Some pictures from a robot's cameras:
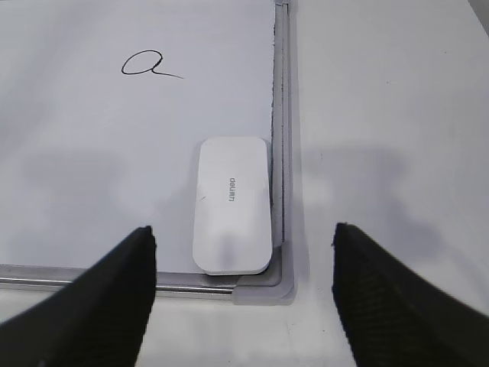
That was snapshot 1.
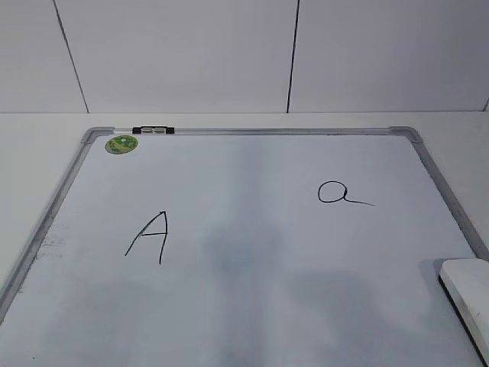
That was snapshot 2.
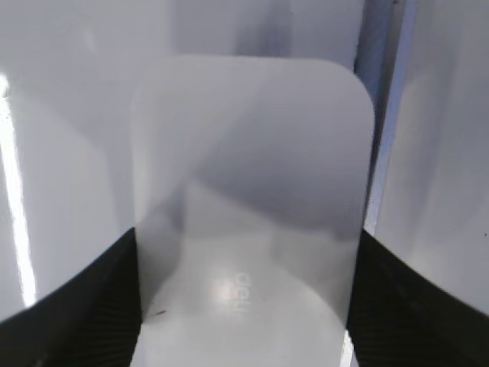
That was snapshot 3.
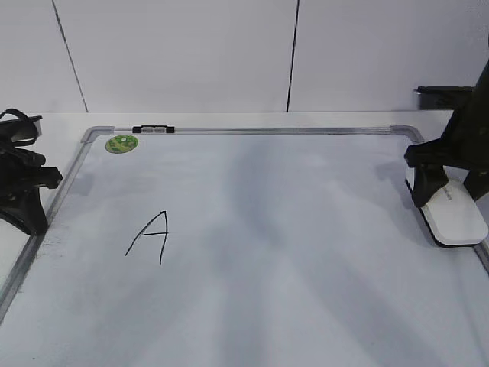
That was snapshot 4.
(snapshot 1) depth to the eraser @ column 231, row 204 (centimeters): 33.1
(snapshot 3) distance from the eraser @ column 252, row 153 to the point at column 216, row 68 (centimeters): 2.2
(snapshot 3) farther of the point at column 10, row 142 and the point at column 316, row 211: point at column 10, row 142
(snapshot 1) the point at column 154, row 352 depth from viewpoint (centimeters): 28.4
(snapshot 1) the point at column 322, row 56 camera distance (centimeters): 49.1
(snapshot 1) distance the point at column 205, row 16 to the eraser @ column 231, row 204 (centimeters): 33.2
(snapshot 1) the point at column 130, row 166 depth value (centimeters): 38.1
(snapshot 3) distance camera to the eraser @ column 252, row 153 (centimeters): 9.5
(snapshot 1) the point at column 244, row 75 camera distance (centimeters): 45.9
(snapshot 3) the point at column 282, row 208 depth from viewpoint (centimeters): 9.8
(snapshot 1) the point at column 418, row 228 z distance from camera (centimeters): 34.4
